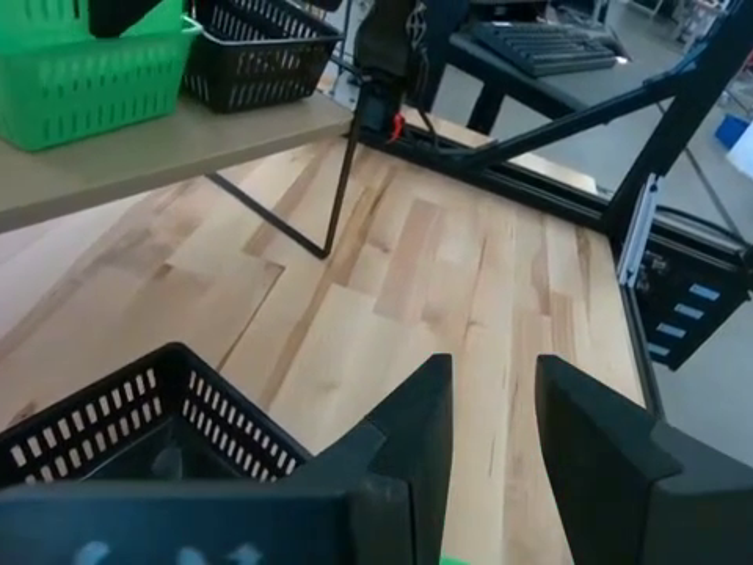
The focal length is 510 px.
Q1. Must the end effector translate rightward to align with the green basket at pixel (54,94)? Answer yes or no.
A1. No.

Q2. Am I, at my fingertips, closer than 13 centimetres to the black basket at pixel (160,424)? Answer yes or no.
A2. No.

Q3. Looking down the gripper's axis, how far ahead of the tips is the green basket at pixel (54,94)?
A3. 15.6 centimetres forward.

Q4. Vertically, in the tool's frame, how far is it from the tool tip's line to the green basket at pixel (54,94)?
A4. Move 6.0 centimetres up.

